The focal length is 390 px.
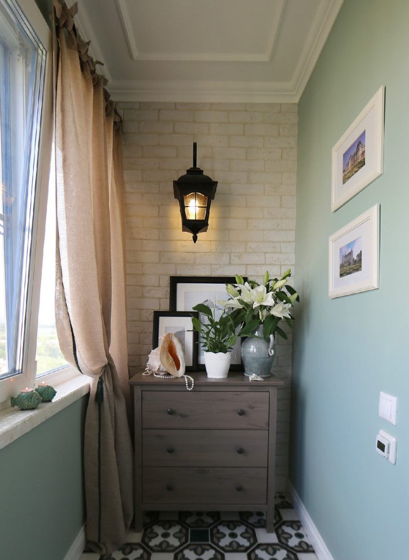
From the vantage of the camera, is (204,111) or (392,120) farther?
(204,111)

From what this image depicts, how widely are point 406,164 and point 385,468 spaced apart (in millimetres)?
966

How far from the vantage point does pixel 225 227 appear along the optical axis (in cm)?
268

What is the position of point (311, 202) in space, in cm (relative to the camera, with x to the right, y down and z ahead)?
(63, -45, 229)

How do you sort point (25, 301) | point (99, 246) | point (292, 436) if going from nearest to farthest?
point (25, 301), point (99, 246), point (292, 436)

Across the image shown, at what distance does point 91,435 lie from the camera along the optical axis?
1984 mm

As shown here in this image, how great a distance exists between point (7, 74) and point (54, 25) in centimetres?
41

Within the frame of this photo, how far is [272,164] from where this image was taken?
2697 mm

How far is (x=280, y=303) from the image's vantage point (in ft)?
7.52

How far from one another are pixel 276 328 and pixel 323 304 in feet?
1.30

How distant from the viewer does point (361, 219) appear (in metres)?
1.50

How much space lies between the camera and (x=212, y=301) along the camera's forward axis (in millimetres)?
2639

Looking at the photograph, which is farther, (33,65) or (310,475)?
(310,475)

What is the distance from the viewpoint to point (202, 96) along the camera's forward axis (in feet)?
8.73

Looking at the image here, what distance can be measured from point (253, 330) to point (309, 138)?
3.95 ft

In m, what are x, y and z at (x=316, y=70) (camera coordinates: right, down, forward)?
(0.64, -1.20, 2.24)

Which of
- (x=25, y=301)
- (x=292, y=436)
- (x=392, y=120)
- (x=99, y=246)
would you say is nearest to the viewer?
(x=392, y=120)

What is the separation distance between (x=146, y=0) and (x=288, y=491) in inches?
117

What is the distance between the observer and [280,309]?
2221mm

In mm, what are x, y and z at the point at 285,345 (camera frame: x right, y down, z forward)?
(554, 450, 2682)

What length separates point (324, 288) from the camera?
2029 millimetres

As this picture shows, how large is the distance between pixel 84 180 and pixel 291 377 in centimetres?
181

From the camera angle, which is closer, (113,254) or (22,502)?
(22,502)
